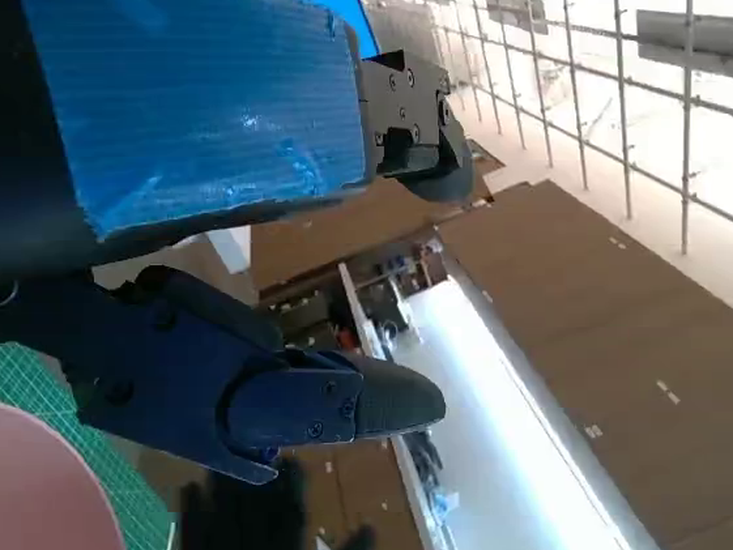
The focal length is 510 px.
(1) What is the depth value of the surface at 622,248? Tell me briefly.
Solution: The distance from the camera to the surface at 622,248 is 2.687 m.
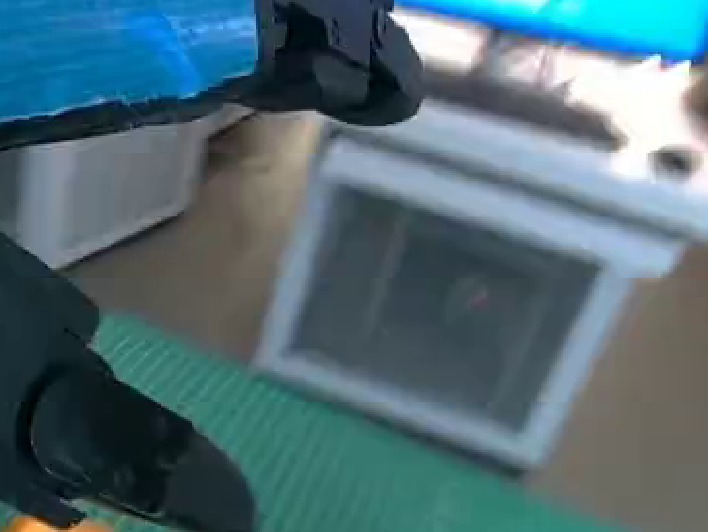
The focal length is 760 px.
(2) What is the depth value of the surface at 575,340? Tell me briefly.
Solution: The distance from the camera to the surface at 575,340 is 1.437 m.
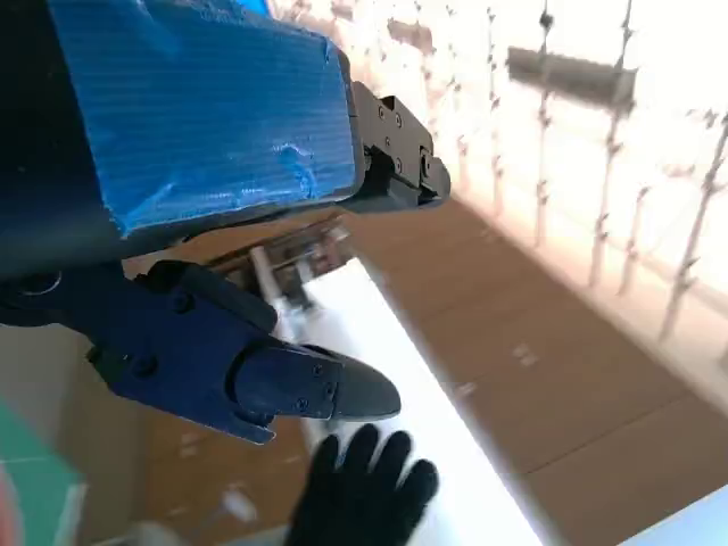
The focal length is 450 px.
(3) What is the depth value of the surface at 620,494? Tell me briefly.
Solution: The distance from the camera to the surface at 620,494 is 1.555 m.
